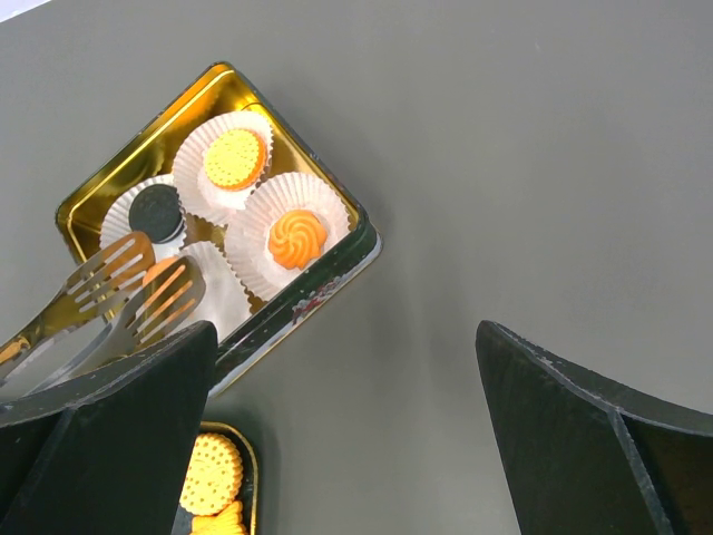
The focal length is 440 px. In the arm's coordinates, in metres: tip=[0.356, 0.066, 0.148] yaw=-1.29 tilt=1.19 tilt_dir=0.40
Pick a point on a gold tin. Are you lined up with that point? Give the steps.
Gold tin: pixel (134, 139)
Spot straight below the gripper: (410, 364)
Offset right in the picture ~ -0.182 m
Offset up in the picture ~ 0.156 m
Picture right, in the arm's axes = (cos(yaw), sin(yaw)) = (cos(-1.29), sin(-1.29)) = (0.277, -0.961)
Picture up, in the arm's axes = (-sin(yaw), cos(yaw)) = (0.961, 0.277)
Move = offset right * picture right + offset up * picture up = -0.182 * (0.277, -0.961) + 0.156 * (0.961, 0.277) = (0.100, 0.218) m
Target = tip + move = (0.356, 0.066) + (0.100, 0.218) = (0.456, 0.284) m
Distance to move = sqrt(0.100**2 + 0.218**2) = 0.240 m
Lined up (within 0.02 m)? 0.240 >= 0.02, so no
